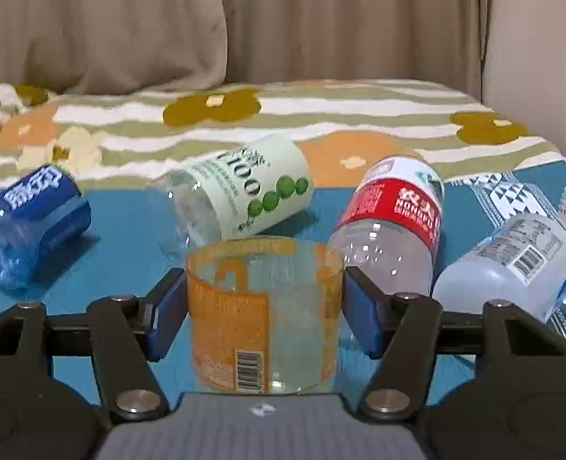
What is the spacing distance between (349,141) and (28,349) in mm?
853

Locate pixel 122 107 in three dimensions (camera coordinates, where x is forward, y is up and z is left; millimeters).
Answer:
(1081, 333, 444)

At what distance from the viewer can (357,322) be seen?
115 mm

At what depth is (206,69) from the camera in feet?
4.09

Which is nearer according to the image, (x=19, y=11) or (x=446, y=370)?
(x=446, y=370)

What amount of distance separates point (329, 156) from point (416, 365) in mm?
785

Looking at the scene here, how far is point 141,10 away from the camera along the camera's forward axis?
3.821 ft

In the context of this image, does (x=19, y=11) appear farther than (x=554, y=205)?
Yes

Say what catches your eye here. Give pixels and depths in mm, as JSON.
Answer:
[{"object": "floral blanket", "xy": [311, 117], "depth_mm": 979}]

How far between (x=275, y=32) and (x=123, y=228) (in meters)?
1.18

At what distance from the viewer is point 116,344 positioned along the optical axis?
0.251 ft

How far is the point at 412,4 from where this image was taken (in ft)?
4.15

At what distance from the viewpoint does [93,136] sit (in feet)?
3.25

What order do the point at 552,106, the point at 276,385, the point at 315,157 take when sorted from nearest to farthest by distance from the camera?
the point at 276,385 → the point at 315,157 → the point at 552,106

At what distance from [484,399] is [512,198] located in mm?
329

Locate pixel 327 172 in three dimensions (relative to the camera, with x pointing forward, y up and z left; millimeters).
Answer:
(785, 107, -83)

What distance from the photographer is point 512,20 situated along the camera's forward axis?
1033 millimetres

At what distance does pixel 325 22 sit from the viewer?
1284 millimetres
